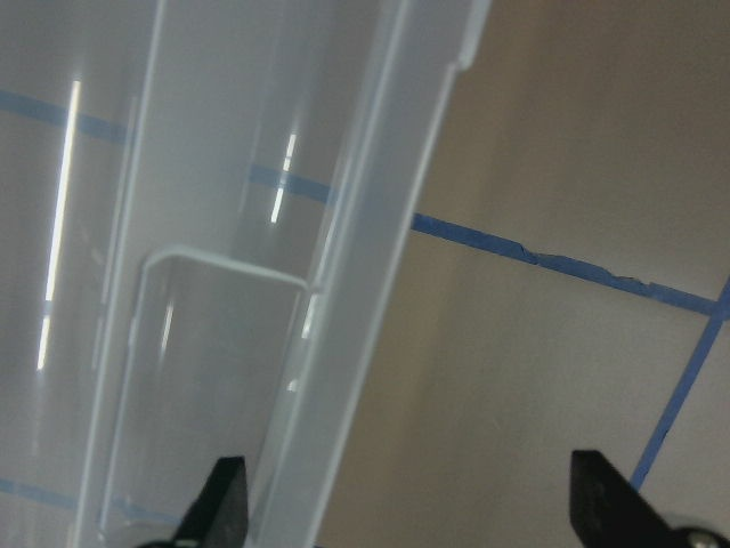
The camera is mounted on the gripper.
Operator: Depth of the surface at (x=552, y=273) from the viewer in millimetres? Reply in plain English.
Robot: Along the camera's viewing axis, the surface at (x=552, y=273) is 314 mm out.
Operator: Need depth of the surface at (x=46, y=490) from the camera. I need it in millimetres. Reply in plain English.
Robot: By my estimate, the surface at (x=46, y=490) is 339 mm from the camera.
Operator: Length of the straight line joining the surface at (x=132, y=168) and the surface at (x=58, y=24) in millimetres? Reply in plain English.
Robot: The distance separating the surface at (x=132, y=168) and the surface at (x=58, y=24) is roughly 78 mm.
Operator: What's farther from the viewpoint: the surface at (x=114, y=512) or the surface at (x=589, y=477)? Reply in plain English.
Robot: Of the surface at (x=114, y=512) and the surface at (x=589, y=477), the one farther from the camera is the surface at (x=114, y=512).
